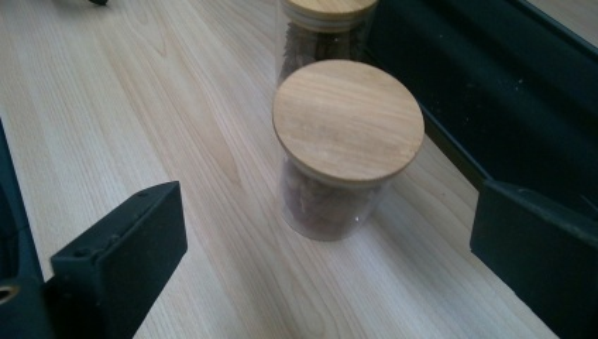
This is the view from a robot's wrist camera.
Q: Which one is deeper in the image, the spot at pixel 350,233 or the spot at pixel 474,187?
A: the spot at pixel 474,187
Q: what is distance of the spot at pixel 264,233 to the camera
A: 19.3 cm
Q: distance camera the spot at pixel 216,293
A: 17.5 cm
